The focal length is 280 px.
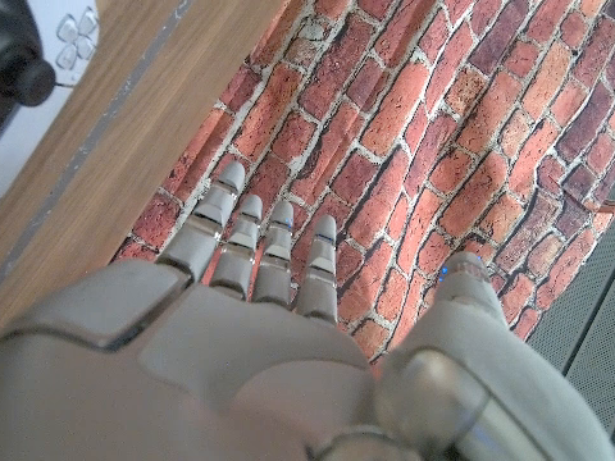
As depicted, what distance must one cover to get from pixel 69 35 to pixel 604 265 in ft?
5.639

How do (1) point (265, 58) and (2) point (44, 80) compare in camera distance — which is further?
(1) point (265, 58)

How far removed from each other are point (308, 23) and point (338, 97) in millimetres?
141

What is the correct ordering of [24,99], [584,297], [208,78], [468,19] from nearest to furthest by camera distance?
[24,99]
[208,78]
[468,19]
[584,297]

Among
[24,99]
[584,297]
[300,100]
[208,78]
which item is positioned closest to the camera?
[24,99]

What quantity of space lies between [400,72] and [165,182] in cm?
48.3

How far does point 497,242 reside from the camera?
0.632 metres

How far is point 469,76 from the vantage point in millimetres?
636

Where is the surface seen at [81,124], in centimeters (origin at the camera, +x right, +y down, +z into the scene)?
(-18.2, -7.8, 22.3)

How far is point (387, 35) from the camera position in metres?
0.557

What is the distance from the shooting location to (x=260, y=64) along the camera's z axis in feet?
1.821

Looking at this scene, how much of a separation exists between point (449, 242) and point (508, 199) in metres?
0.139

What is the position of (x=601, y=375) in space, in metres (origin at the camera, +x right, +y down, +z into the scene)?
(1.090, 0.502, 1.091)

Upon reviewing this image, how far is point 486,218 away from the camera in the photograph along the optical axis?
629 millimetres

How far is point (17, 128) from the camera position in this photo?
4.56 inches

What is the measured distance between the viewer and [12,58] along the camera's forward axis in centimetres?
9.1

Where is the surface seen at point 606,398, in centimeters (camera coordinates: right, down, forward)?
(106.9, 56.0, 105.0)

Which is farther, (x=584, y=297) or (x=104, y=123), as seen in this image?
(x=584, y=297)

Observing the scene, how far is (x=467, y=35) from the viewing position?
24.23 inches

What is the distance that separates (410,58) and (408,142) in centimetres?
14.2

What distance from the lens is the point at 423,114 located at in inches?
23.55

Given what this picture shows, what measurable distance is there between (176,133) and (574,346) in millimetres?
1628

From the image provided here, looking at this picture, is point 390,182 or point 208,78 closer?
point 208,78
